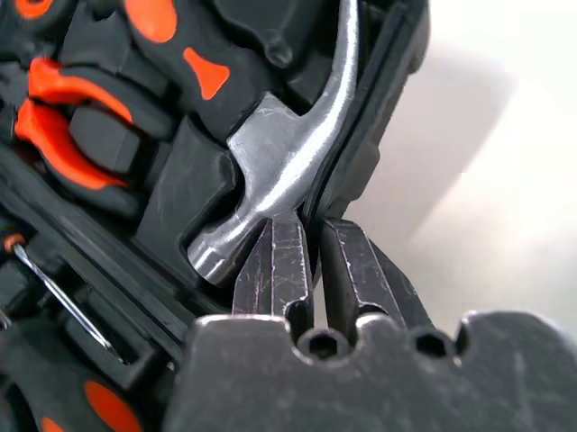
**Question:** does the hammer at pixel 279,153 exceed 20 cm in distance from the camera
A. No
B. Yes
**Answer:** A

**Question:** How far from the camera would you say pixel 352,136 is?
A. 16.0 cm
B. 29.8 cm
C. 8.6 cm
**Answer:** C

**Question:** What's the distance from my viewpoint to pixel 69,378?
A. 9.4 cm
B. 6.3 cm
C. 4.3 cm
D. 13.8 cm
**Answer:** D

